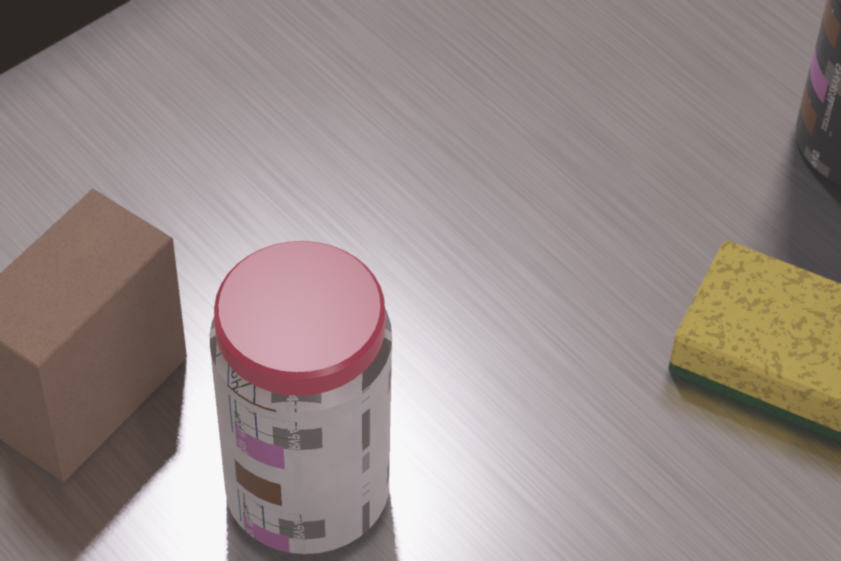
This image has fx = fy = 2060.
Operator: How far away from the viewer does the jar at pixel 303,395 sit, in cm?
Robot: About 78.1 cm
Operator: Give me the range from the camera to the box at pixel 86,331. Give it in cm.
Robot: About 84.1 cm
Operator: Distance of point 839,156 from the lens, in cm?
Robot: About 98.4 cm
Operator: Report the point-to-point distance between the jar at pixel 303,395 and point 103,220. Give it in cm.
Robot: About 14.2 cm
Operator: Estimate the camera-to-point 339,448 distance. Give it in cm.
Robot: About 80.8 cm
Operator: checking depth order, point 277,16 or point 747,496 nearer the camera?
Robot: Point 747,496
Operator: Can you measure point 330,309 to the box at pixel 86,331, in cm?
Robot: About 11.6 cm
